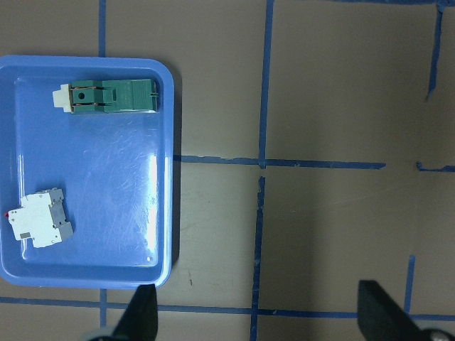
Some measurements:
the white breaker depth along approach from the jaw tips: 30.6 centimetres.
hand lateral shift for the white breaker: Left: 28.6 centimetres.
